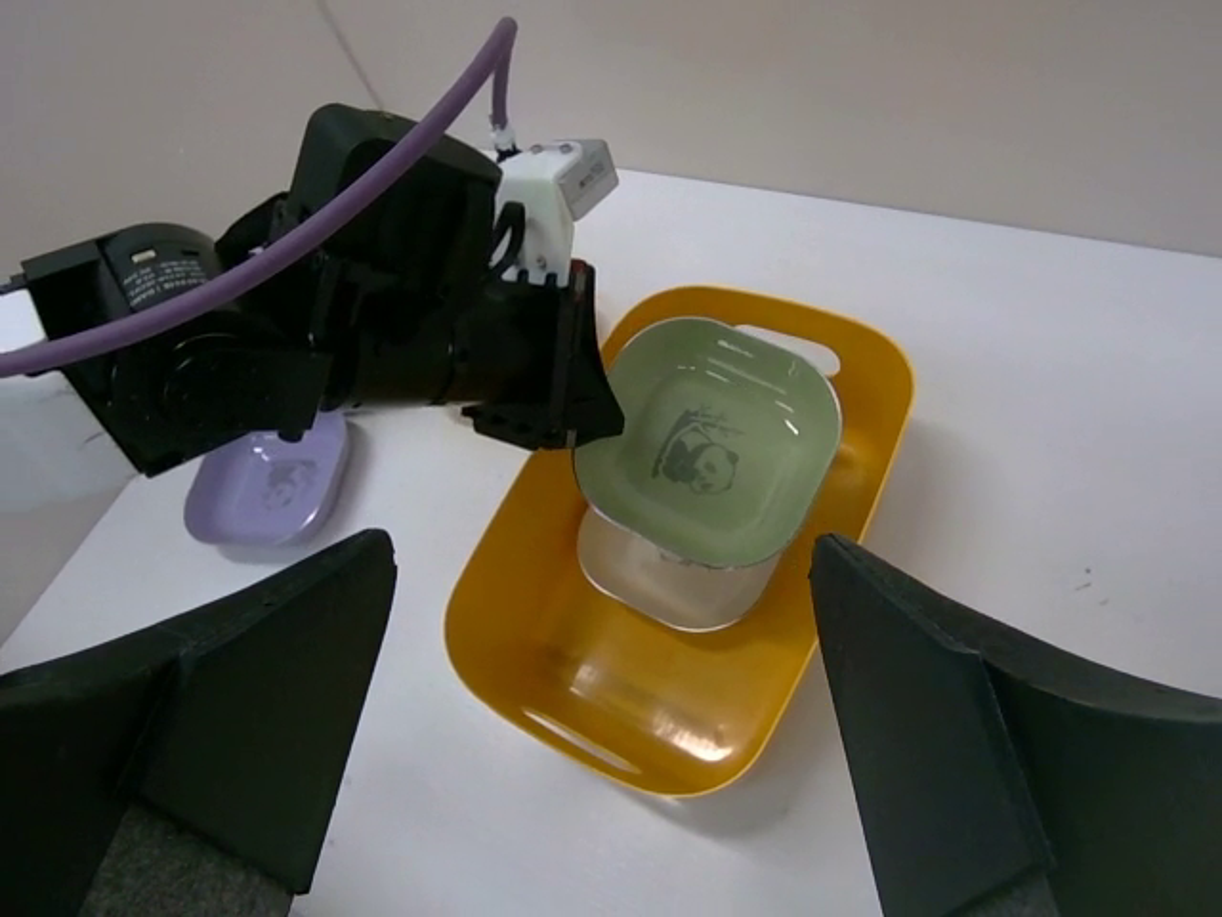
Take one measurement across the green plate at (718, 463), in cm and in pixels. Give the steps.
Actual size ≈ 14.2 cm
Edges: (664, 548), (754, 337)
Size in pixels = √((754 − 664)² + (548 − 337)²) = 229 px
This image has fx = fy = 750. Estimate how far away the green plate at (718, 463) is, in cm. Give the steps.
Depth = focal length × actual size / size in pixels = 750 × 14.2 / 229 = 46.5 cm
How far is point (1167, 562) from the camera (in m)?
0.473
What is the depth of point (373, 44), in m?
0.791
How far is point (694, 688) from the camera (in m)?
0.502
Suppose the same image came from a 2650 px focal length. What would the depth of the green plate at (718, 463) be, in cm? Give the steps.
Depth = focal length × actual size / size in pixels = 2650 × 14.2 / 229 = 164.3 cm
